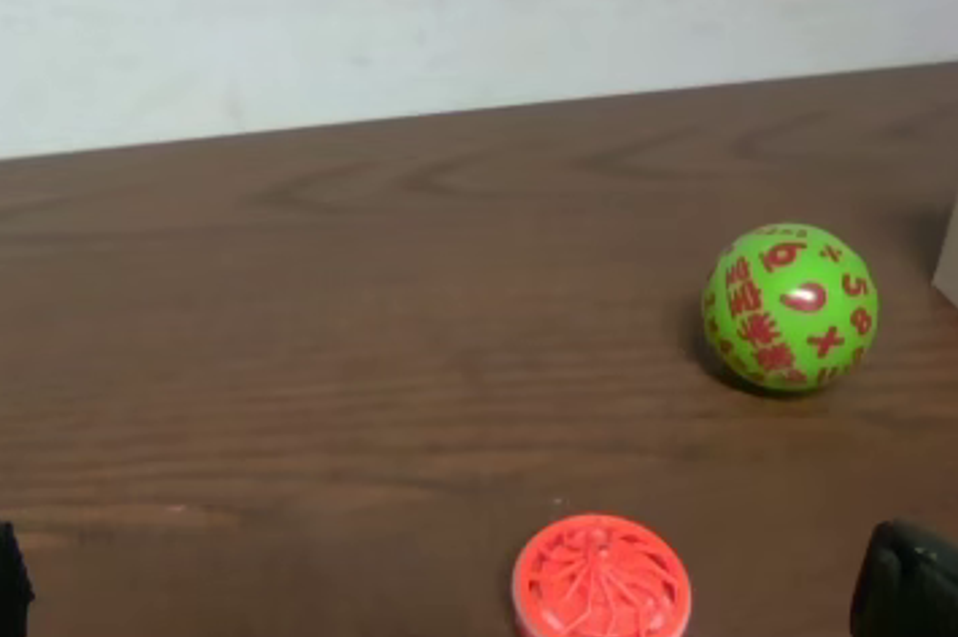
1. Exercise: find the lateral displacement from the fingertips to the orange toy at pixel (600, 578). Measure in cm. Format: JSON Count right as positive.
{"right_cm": 5.3}
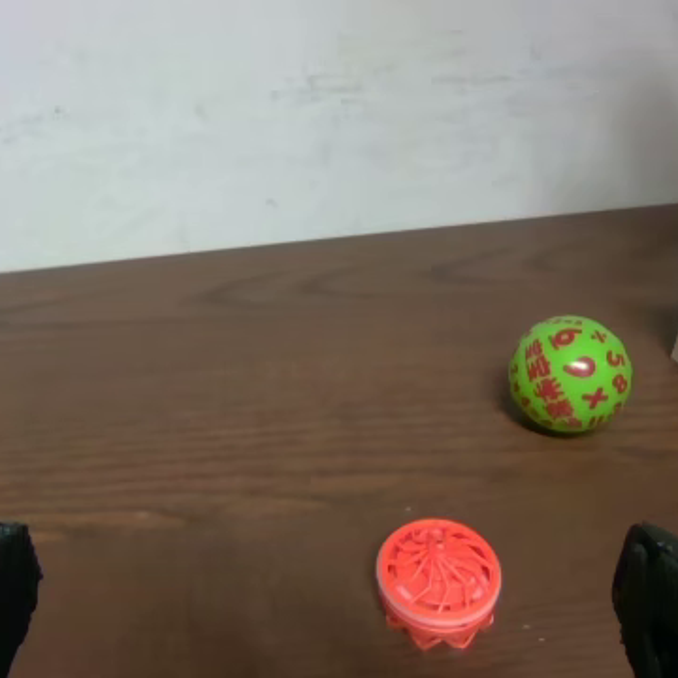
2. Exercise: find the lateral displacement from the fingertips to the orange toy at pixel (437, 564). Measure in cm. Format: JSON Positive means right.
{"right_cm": 5.3}
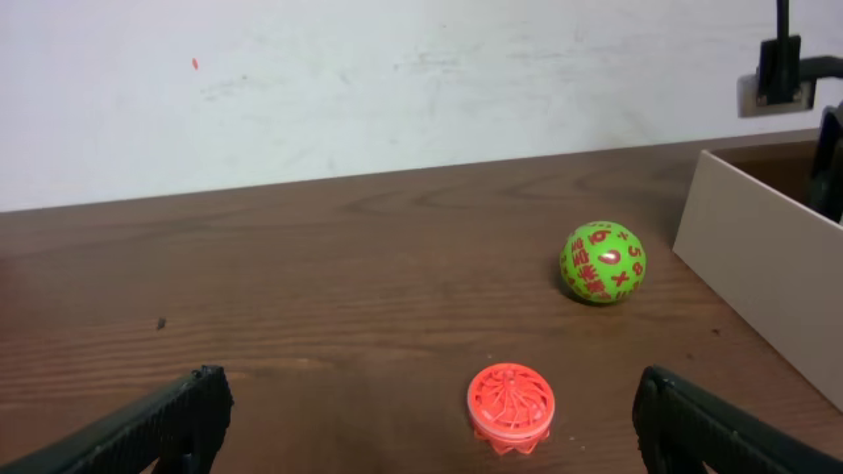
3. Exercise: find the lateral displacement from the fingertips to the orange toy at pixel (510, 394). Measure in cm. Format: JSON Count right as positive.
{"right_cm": 5.3}
